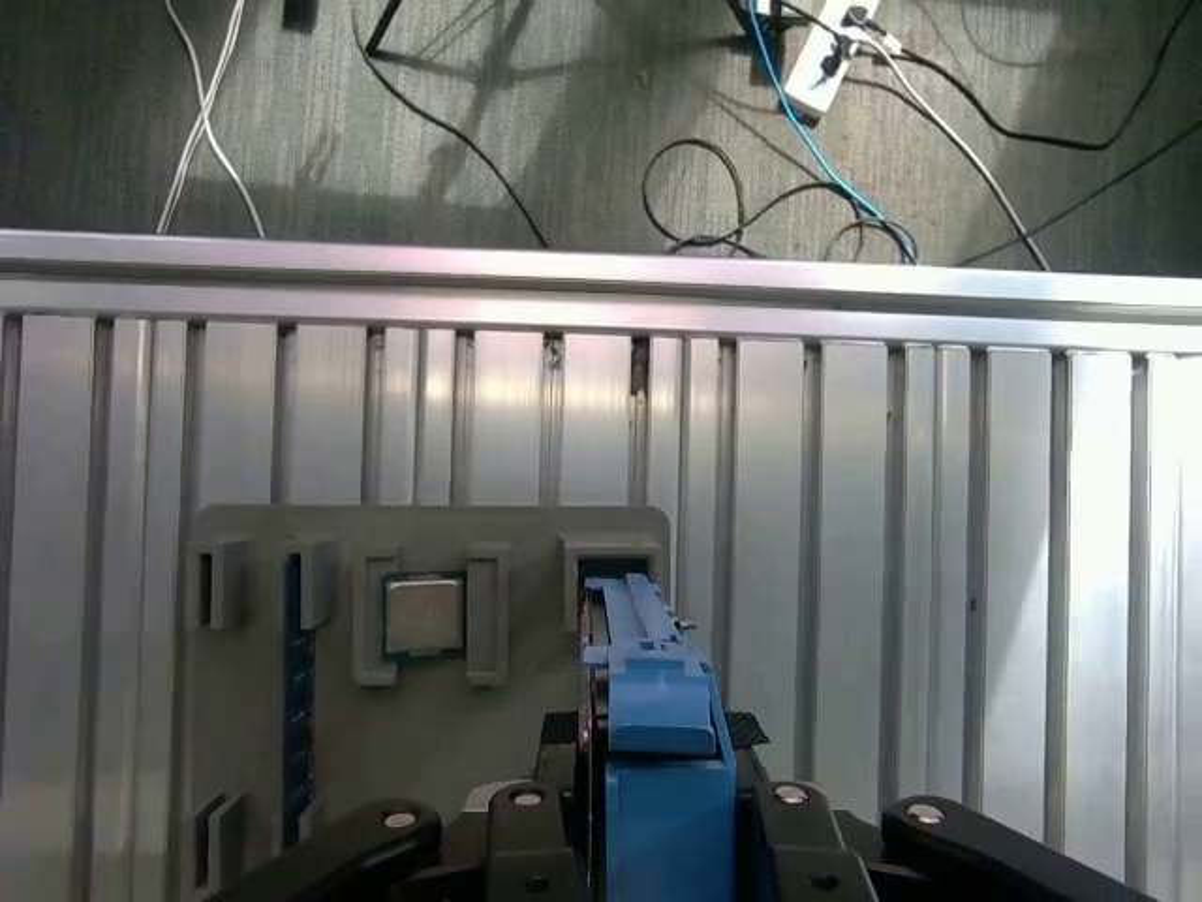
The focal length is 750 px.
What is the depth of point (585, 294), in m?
0.342
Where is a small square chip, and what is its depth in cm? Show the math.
Location: (427, 615)
Edges: (382, 615), (464, 615)
Apparent size = 464 − 382 = 82 px
Real size ≈ 3.4 cm
Distance from the camera = focal length × real size / apparent size = 750 × 3.4 / 82 = 31.1 cm
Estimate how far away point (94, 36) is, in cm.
116.2
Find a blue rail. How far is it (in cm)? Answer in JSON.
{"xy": [658, 724], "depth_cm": 12.4}
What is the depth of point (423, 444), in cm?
33.6
